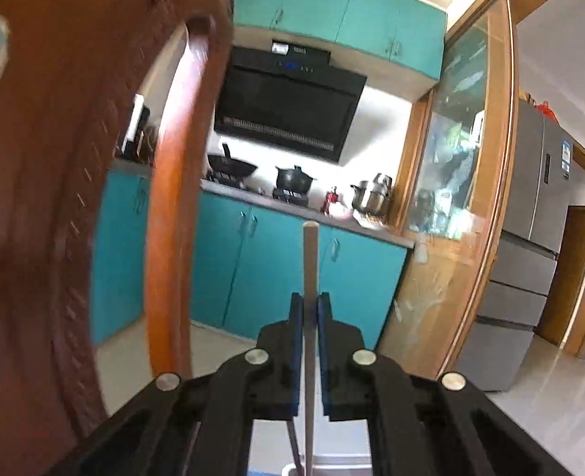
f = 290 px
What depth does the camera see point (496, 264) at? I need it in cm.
127.0 cm, roughly.
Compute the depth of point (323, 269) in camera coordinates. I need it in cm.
Depth: 145.1 cm.
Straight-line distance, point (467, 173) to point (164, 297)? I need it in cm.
124.4 cm or so.
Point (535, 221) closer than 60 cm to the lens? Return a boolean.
False
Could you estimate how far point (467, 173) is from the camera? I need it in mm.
1049 mm or so.
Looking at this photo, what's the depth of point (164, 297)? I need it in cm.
The camera is 20.1 cm from point (164, 297).
